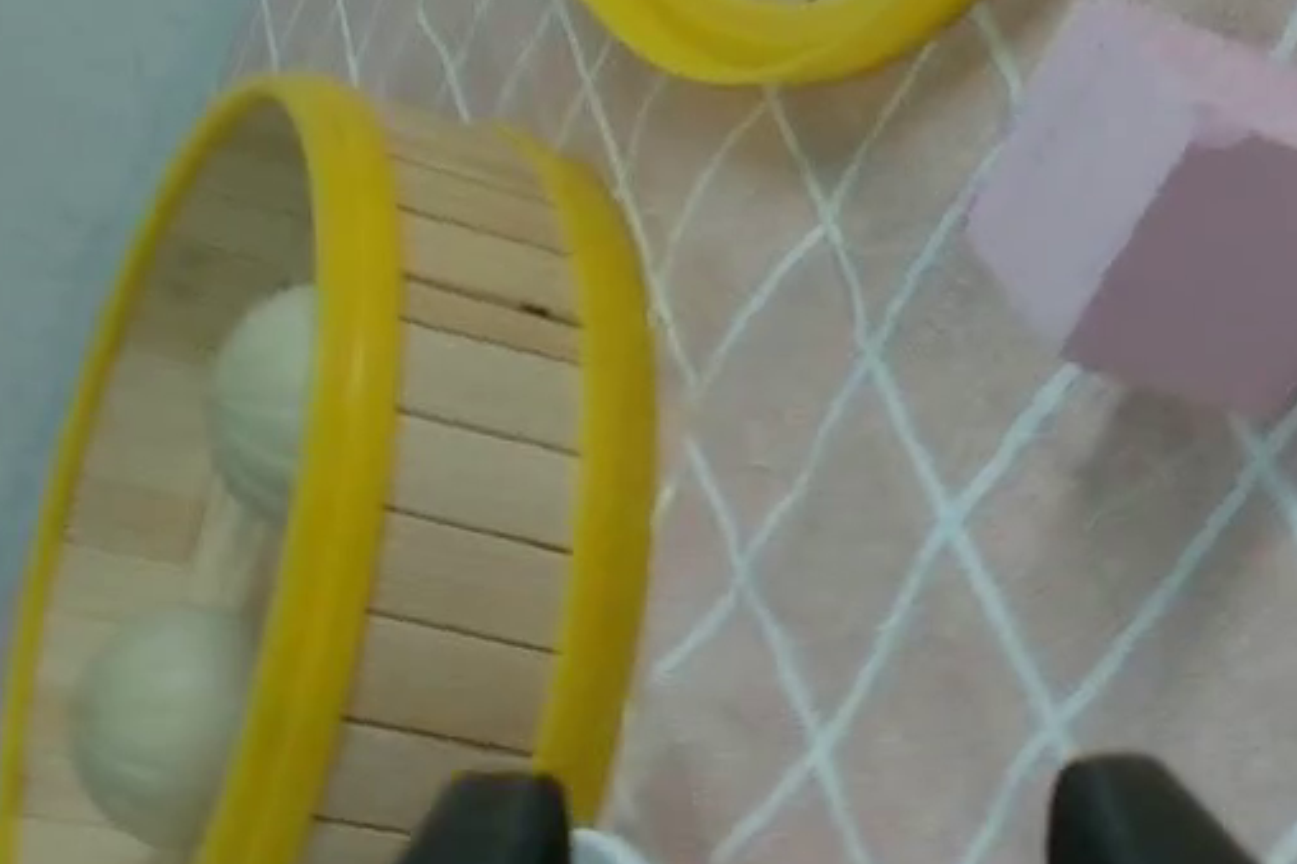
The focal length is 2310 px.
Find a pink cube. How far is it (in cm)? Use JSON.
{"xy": [1203, 215], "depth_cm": 25.6}
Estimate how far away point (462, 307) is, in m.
0.432
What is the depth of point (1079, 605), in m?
0.308
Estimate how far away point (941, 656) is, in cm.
33.4
